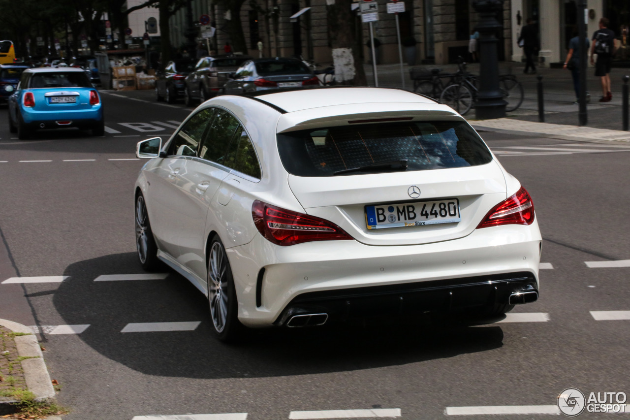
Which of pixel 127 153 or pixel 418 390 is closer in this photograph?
pixel 418 390

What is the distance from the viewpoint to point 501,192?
15.8 feet

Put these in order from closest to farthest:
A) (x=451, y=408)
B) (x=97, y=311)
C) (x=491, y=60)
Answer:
1. (x=451, y=408)
2. (x=97, y=311)
3. (x=491, y=60)

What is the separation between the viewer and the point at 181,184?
5.94 m

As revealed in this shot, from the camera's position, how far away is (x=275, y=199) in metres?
4.57

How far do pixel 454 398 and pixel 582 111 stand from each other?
14239 mm

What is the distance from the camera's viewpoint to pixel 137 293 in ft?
21.7

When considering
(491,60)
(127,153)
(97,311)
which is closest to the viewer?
(97,311)

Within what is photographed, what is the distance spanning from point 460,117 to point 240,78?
19.1 m

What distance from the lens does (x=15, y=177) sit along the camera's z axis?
1375 centimetres

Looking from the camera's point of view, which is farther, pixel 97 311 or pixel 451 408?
pixel 97 311

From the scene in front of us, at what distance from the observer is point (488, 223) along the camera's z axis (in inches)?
187

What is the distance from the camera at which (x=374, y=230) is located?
14.9 feet

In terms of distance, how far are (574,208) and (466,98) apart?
1173 centimetres

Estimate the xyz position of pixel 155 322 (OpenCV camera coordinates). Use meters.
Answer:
(-1.06, 0.75, 5.78)

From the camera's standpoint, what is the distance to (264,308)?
15.1 feet

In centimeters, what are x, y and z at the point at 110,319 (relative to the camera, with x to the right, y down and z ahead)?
(-139, 74, 590)

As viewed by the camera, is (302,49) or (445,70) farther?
(302,49)

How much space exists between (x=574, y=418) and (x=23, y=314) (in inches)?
152

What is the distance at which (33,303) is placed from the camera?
6.35 meters

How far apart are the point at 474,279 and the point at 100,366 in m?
2.14

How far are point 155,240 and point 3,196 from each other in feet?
19.1

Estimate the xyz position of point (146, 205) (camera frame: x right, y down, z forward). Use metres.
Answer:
(-1.36, -0.04, 6.99)
